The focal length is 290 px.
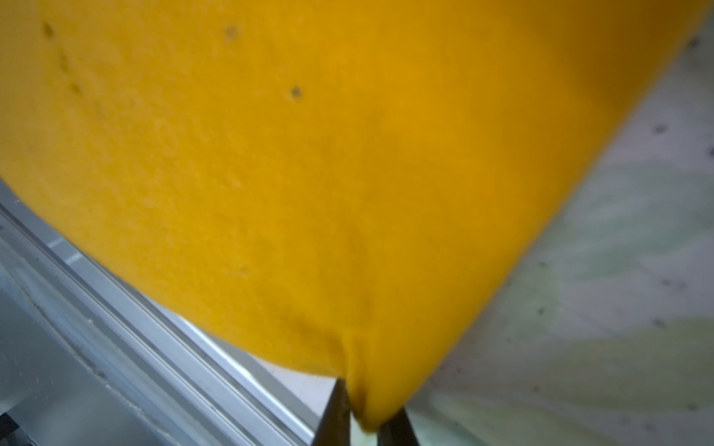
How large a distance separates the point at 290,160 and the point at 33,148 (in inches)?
4.05

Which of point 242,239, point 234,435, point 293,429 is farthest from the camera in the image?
point 234,435

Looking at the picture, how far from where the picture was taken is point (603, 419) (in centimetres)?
6.8

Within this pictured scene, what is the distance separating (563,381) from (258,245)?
82 mm

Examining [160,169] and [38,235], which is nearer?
[160,169]

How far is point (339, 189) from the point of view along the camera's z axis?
58 mm

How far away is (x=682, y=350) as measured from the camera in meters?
0.056

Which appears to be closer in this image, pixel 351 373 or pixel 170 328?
pixel 351 373

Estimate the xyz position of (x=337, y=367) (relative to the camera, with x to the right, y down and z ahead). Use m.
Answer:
(-0.006, 0.040, 0.085)

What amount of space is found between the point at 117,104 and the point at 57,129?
0.034 metres

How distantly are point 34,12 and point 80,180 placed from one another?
4.2 centimetres

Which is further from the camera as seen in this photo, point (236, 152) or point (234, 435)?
point (234, 435)

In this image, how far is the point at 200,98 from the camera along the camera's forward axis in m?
0.063

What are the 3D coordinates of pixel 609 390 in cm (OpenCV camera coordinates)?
(5.9, 3.7, 6.5)

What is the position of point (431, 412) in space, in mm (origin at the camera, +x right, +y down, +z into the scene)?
(24, 57, 90)

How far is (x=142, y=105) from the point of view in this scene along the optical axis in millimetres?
71

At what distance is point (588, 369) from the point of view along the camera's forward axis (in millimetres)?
65

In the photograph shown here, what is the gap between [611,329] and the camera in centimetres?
6.0

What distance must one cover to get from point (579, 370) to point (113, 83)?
0.131m

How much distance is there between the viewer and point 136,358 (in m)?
0.165

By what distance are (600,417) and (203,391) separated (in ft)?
0.542

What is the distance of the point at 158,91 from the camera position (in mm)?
68

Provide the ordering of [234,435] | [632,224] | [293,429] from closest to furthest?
[632,224] < [293,429] < [234,435]
